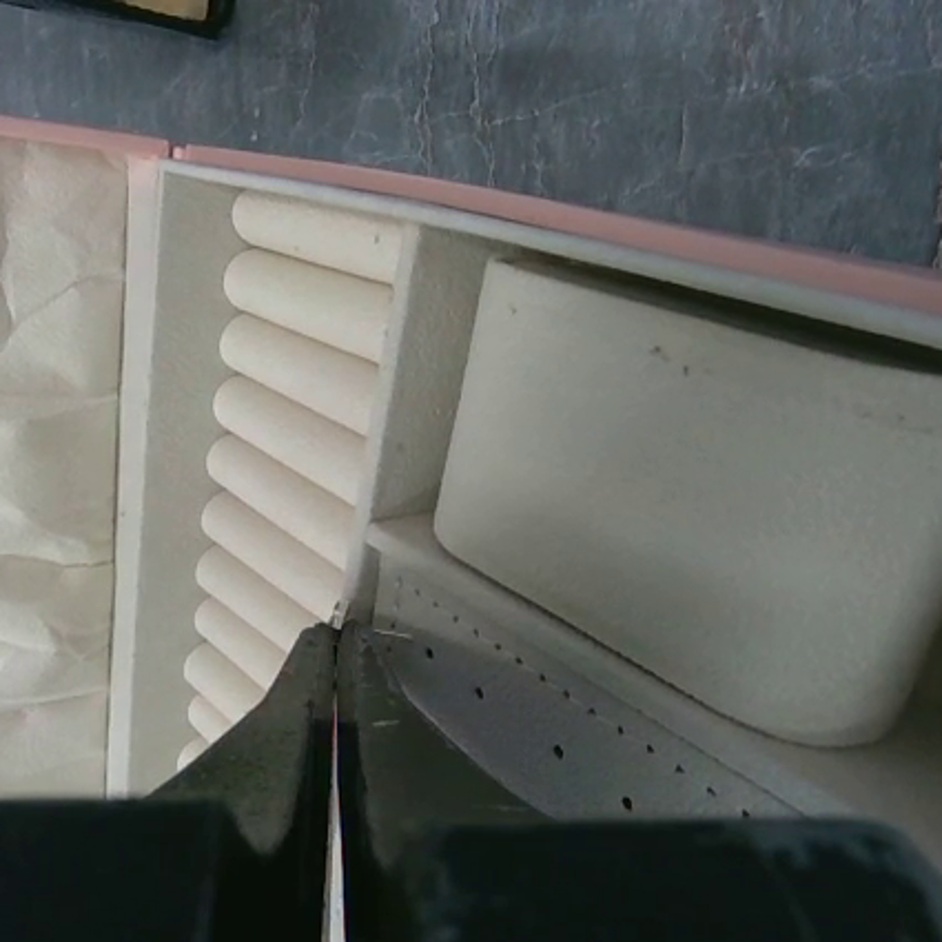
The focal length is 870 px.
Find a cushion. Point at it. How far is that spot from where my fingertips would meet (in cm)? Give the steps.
Where the fingertips would meet: pixel (339, 644), depth: about 14.9 cm
Cushion: pixel (692, 510), depth: about 10.1 cm
Ahead = object depth - fingertip depth = 10.1 - 14.9 = -4.8 cm
Right of the fingertips: about 4.2 cm
Down from the fingertips: about -2.1 cm
Total distance = sqrt(ahead^2 + right^2 + down^2) = sqrt((-4.8)^2 + 4.2^2 + (-2.1)^2) = 6.7 cm
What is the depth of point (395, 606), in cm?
14.8
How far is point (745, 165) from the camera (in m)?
0.164
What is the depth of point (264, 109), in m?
0.272
